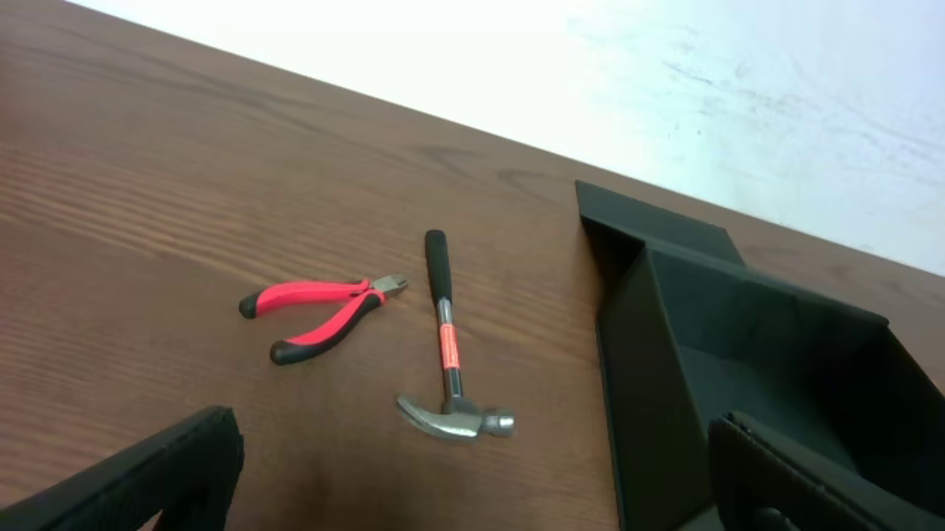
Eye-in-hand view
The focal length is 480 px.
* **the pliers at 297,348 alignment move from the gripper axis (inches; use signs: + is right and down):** (-3.9, 3.5)
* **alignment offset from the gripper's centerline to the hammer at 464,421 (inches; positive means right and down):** (-0.2, 4.8)
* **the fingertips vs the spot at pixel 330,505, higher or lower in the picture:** higher
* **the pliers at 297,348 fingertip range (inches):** 7.9
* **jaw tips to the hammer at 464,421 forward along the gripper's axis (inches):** 5.2
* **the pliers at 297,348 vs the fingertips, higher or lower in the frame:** higher
